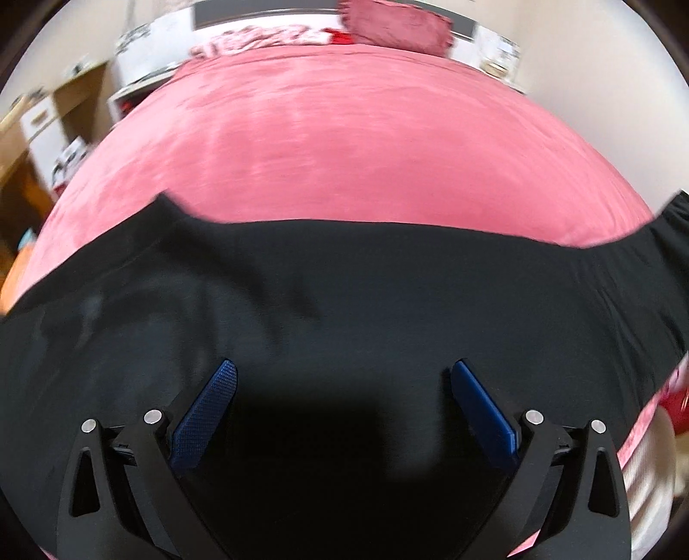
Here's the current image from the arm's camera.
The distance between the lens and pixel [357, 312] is 0.12 m.
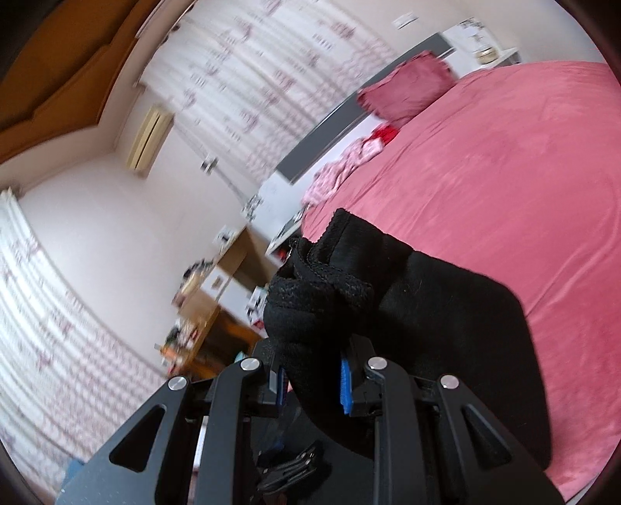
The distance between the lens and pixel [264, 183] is 1.93 m.
